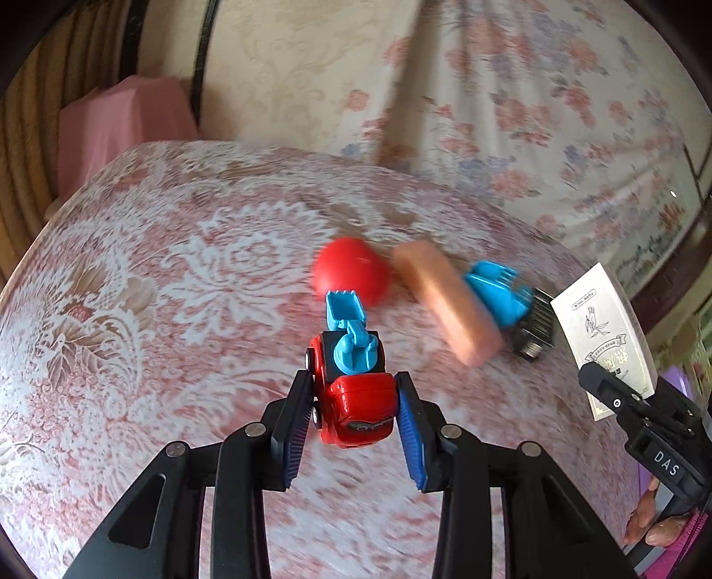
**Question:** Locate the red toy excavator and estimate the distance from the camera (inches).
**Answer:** (351,379), 4.0 in

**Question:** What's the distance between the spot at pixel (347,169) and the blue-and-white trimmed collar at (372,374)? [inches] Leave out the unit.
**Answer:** not visible

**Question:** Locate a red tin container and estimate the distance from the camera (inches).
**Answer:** no red tin container in view

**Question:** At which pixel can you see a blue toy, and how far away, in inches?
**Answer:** (496,292), 10.2 in

